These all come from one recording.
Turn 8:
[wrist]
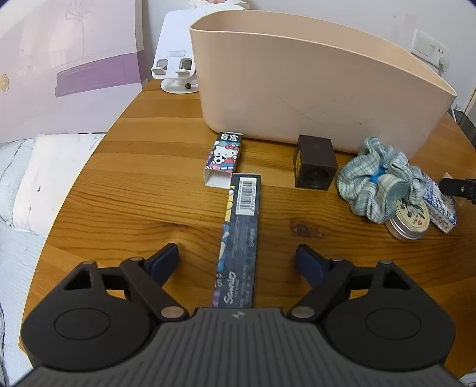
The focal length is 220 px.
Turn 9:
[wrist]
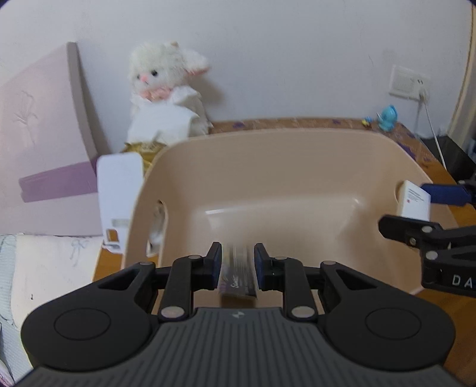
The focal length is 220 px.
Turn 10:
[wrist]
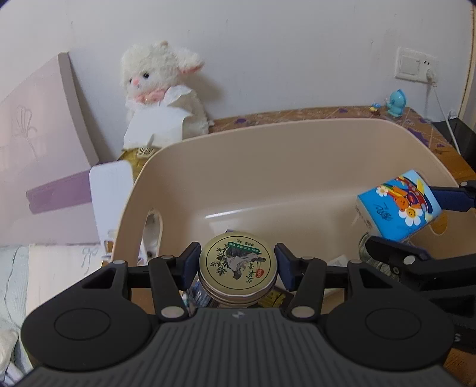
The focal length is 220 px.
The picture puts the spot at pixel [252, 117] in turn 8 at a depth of 7.4 in.
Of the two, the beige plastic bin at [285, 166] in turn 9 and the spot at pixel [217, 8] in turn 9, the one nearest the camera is the beige plastic bin at [285, 166] in turn 9.
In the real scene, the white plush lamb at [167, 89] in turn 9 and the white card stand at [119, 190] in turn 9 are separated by 8.7 in, point to point.
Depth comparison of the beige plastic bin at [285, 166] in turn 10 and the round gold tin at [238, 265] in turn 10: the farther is the beige plastic bin.
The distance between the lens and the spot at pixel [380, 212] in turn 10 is 5.3 in.
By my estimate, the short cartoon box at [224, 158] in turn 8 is 7.6 in from the camera.
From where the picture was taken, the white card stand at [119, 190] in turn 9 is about 9.2 in away.
